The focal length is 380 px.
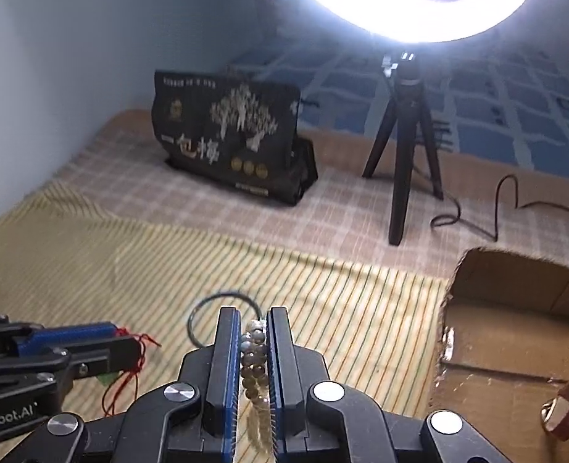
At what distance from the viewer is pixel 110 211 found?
1.565 ft

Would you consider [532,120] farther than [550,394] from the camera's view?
Yes

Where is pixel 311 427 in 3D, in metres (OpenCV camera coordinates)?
(0.007, 0.043, 0.075)

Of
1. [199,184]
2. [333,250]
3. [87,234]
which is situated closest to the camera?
[333,250]

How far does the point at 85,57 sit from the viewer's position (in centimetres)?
55.7

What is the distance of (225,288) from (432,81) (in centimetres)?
72.4

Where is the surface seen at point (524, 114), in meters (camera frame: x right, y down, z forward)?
(0.537, -0.250, 0.690)

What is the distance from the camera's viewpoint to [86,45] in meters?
0.55

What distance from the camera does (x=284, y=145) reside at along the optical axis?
42.2 centimetres

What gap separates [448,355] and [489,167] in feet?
1.11

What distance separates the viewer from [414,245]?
0.41 metres

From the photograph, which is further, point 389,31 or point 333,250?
point 333,250

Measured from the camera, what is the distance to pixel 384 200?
47.0cm

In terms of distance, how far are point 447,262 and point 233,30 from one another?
898mm

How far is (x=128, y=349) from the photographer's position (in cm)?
17.2

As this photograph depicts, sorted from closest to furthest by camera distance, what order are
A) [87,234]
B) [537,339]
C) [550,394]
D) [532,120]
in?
1. [550,394]
2. [537,339]
3. [87,234]
4. [532,120]

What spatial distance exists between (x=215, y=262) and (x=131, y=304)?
10.0 cm

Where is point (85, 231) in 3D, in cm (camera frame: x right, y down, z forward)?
(-25.7, 0.2, 44.5)

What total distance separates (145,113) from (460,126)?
599 millimetres

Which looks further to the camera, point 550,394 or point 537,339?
point 537,339

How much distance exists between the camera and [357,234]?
1.408 ft

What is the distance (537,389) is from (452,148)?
425mm

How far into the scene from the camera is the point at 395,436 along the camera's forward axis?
71mm
